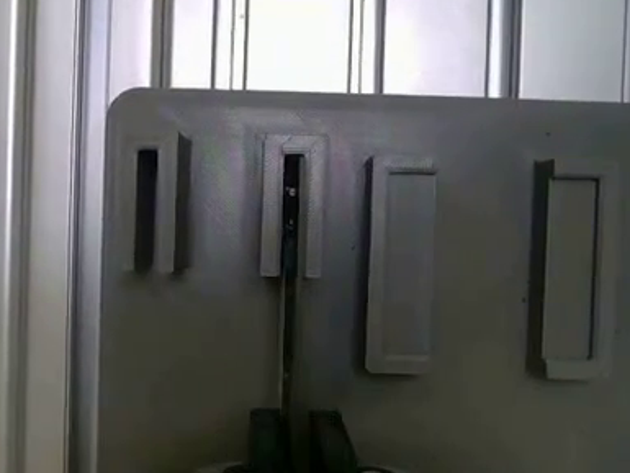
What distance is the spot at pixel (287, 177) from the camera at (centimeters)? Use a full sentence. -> In camera coordinates, the spot at pixel (287, 177) has a depth of 15.9 cm.
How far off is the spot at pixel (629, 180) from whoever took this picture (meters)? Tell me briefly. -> The spot at pixel (629, 180) sits 0.186 m from the camera.
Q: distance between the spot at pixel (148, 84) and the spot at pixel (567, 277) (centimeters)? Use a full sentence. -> The real-world distance between the spot at pixel (148, 84) and the spot at pixel (567, 277) is approximately 12.7 cm.
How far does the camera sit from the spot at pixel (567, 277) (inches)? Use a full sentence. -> Looking through the camera, the spot at pixel (567, 277) is about 7.0 in away.
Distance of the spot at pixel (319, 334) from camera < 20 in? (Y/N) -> Y
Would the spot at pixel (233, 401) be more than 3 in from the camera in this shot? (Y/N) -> Y
